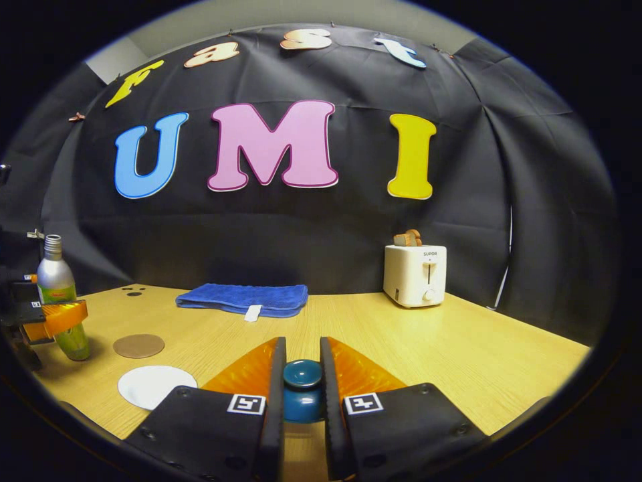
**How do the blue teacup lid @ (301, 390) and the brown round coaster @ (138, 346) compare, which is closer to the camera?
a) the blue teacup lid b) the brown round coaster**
a

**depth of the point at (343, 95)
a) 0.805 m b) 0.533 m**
b

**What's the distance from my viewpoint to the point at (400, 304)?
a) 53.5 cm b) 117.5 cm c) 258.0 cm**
a

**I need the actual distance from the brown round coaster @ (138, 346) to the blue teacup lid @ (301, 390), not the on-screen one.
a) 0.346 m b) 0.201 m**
a

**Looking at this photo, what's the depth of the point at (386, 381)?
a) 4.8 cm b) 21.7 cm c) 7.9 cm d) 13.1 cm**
c

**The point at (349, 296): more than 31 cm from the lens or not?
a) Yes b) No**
a

